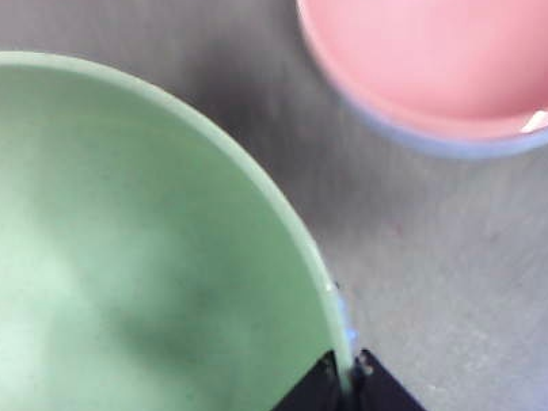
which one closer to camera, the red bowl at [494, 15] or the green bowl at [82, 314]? The green bowl
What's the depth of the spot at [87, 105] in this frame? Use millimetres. ~150 millimetres
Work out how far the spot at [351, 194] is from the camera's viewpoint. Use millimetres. ~339 millimetres
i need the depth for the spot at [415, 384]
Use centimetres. ~30.9 centimetres
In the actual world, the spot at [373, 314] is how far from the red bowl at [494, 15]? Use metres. ~0.171 metres
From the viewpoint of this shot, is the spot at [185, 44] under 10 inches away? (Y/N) N
